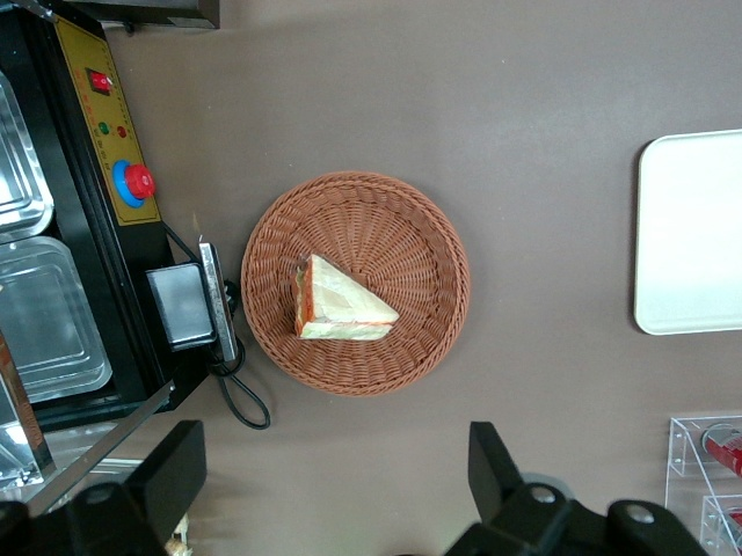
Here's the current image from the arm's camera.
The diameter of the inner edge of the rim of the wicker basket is 10.8 inches.
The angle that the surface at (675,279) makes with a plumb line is 90 degrees.
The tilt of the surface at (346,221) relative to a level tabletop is 2 degrees.
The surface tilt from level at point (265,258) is 57 degrees.
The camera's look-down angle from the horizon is 79 degrees.
